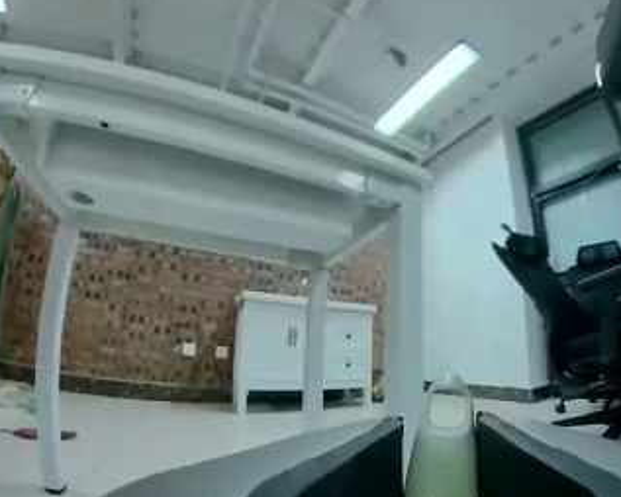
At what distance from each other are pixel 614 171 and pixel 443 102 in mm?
1819

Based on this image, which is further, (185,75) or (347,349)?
(185,75)

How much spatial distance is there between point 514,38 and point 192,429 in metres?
3.502

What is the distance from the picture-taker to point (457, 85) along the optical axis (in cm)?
246.2

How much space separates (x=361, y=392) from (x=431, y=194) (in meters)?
2.255

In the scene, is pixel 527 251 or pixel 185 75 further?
pixel 185 75

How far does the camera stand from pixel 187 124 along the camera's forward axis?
428 millimetres

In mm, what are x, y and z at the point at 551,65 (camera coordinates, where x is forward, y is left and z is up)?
(1745, -1854, 1668)

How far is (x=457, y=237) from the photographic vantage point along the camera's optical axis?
8.635ft

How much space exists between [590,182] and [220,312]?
122.91 inches

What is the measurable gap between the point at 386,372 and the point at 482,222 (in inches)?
93.84

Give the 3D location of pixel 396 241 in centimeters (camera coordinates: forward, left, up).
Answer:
(50.5, -14.7, 1.3)

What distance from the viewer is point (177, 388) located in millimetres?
2131

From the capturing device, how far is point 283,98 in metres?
2.751

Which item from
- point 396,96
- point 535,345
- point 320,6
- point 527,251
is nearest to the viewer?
point 527,251

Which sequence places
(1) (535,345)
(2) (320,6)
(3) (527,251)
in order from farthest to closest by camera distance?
1. (2) (320,6)
2. (1) (535,345)
3. (3) (527,251)

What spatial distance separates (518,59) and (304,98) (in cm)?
199.1

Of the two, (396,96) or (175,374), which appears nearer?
(175,374)

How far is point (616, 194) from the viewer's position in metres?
1.390

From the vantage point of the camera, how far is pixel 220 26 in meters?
2.386

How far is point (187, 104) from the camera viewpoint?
0.423 meters

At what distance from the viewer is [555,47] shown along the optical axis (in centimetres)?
169.4

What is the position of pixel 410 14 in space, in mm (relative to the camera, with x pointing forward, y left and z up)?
(1960, -615, 1875)
